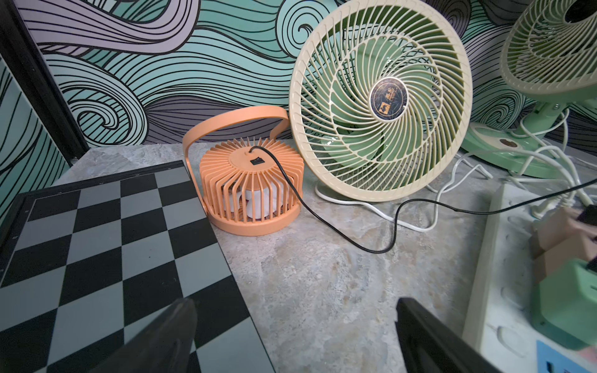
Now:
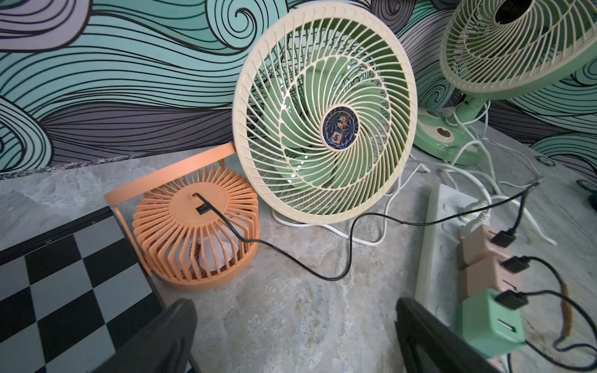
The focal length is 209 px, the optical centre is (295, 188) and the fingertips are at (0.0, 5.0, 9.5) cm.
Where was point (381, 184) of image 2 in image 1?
[432, 165]
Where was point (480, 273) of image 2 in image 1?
[562, 251]
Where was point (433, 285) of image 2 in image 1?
[497, 267]
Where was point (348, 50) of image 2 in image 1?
[398, 31]
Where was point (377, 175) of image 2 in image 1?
[426, 155]
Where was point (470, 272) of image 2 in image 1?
[548, 255]
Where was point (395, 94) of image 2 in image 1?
[447, 72]
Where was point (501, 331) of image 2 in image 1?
[594, 296]
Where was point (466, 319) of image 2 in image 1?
[545, 296]
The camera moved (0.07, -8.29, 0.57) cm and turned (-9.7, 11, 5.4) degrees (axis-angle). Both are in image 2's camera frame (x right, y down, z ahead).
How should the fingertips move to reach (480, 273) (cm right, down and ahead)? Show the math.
Same point in image 1: (562, 251)
Lens distortion: small
Corrected for the turn = (562, 251) rotated by (9.7, -11, -5.4) degrees = (474, 188)
Disparity in y = 188 - 273 = -85 px
Pixels from centre = 188 - 188 = 0 px
Depth = (focal length × move down - pixels from centre × move ahead) / disparity = (209 × (-8.29) - 0 × 0.57) / (-85) = (-1732.61 - 0) / (-85) = -1732.61 / (-85) = 20.4 cm
Right of the camera ≈ 18.1 cm
Down from the camera ≈ 7.8 cm
Offset = (right, down, depth) - fingertips = (18.1, 7.8, 20.4) - (0.0, 5.0, 9.5) = (18.1, 2.8, 10.9) cm
Between the fingers? no
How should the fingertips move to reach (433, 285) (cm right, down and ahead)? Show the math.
Same point in image 1: (497, 267)
Lens distortion: small
Corrected for the turn = (497, 267) rotated by (9.7, -11, -5.4) degrees = (429, 207)
Disparity in y = 207 - 285 = -78 px
Pixels from centre = 207 - 188 = 19 px
Depth = (focal length × move down - pixels from centre × move ahead) / disparity = (209 × (-8.29) - 19 × 0.57) / (-78) = (-1732.61 - 10.83) / (-78) = -1743.44 / (-78) = 22.4 cm
Right of the camera ≈ 14.9 cm
Down from the camera ≈ 9.8 cm
Offset = (right, down, depth) - fingertips = (14.9, 9.8, 22.4) - (0.0, 5.0, 9.5) = (14.9, 4.8, 12.9) cm
Between the fingers? no
